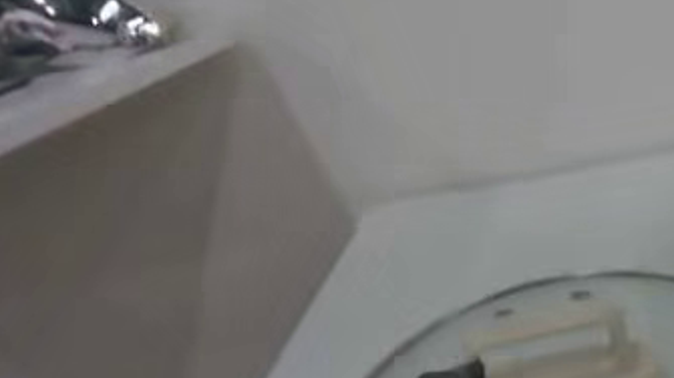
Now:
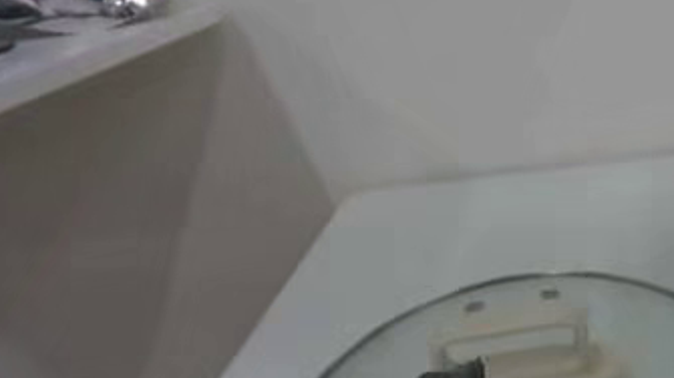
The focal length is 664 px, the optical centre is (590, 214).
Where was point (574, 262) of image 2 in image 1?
[603, 261]
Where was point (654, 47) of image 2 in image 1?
[670, 38]
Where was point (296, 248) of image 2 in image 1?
[322, 267]
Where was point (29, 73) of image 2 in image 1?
[46, 104]
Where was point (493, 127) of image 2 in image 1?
[512, 132]
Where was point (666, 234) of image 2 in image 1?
out of view
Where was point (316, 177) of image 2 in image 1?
[338, 195]
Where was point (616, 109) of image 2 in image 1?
[635, 105]
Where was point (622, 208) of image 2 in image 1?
[648, 204]
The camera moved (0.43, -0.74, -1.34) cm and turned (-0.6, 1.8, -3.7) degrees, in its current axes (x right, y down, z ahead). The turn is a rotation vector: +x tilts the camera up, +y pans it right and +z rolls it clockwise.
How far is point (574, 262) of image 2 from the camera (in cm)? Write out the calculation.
In image 1: (603, 261)
Lens distortion: small
Corrected for the turn = (603, 261) rotated by (0.6, -1.8, 3.7) degrees = (579, 254)
Parallax in y = 254 - 262 = -8 px, too small to triangulate
Depth: about 53.6 cm
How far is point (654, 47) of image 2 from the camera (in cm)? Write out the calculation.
In image 1: (670, 38)
Lens distortion: small
Corrected for the turn = (670, 38) rotated by (0.6, -1.8, 3.7) degrees = (661, 36)
Parallax in y = 36 - 47 = -11 px
Pixels from centre = 36 - 214 = -178 px
Depth = (focal length * move down - pixels from centre * move ahead) / parallax = (664 * (-0.74) - (-178) * (-1.34)) / (-11) = (-491.36 - 238.52) / (-11) = -729.88 / (-11) = 66.4 cm
